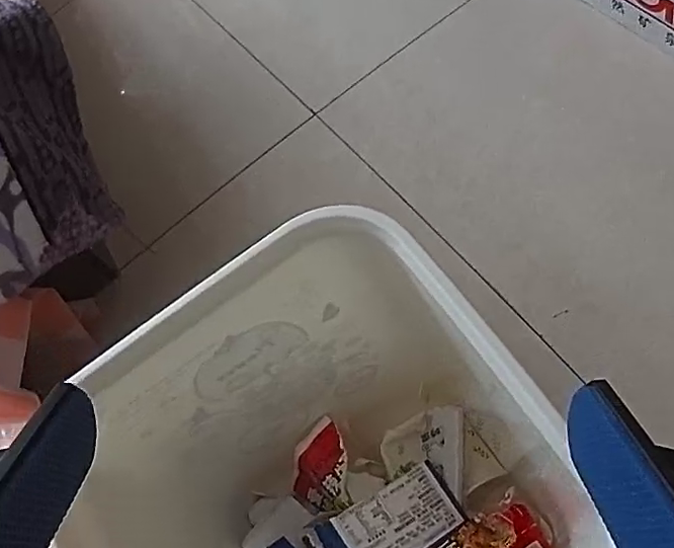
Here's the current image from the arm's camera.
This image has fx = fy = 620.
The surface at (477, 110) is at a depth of 60.9 centimetres.
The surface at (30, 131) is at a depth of 44.4 centimetres.
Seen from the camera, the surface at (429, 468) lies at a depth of 41.9 centimetres.
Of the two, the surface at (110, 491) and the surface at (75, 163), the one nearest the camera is the surface at (110, 491).
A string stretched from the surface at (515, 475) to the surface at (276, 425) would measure 17.1 centimetres.
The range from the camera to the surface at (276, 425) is 42.4 centimetres.
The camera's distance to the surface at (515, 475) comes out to 41.1 centimetres.
